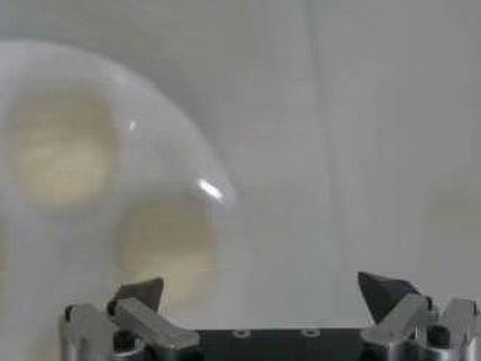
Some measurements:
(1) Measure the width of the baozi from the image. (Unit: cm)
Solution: About 7.5 centimetres
